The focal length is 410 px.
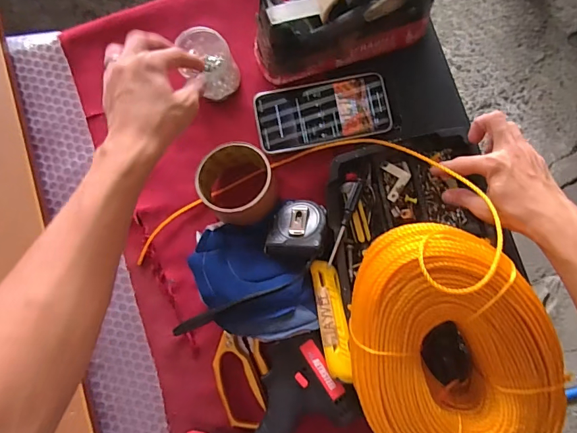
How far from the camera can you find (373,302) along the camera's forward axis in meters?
0.348

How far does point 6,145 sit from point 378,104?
0.436 meters

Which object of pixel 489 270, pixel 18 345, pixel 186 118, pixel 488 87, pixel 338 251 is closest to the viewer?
pixel 18 345

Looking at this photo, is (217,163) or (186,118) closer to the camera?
(186,118)

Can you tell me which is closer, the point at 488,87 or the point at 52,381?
the point at 52,381

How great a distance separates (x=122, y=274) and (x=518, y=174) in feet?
1.460

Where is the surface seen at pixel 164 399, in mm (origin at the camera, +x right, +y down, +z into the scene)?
(-140, 211, 486)

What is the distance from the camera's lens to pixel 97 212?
1.032 ft

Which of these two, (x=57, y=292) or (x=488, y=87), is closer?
(x=57, y=292)

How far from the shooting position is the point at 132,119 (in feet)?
1.137

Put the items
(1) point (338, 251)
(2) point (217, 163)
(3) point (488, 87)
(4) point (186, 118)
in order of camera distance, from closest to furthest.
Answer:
(4) point (186, 118)
(1) point (338, 251)
(2) point (217, 163)
(3) point (488, 87)

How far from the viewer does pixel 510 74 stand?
1.239 metres

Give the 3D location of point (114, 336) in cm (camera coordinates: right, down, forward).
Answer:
(-20.1, 13.9, 49.6)

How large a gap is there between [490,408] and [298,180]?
0.306 m

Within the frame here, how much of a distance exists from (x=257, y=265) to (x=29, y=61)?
0.387 m

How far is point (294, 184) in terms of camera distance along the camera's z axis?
48.7 centimetres

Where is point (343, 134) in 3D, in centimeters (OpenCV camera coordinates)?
(6.7, -10.0, 48.4)

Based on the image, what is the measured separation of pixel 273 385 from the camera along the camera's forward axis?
17.50 inches

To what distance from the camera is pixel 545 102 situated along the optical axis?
121.6 cm

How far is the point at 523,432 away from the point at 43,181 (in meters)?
0.571

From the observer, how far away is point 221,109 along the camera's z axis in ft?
1.697

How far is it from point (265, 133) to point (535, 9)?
126.2 centimetres

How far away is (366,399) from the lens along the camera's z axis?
1.181 feet
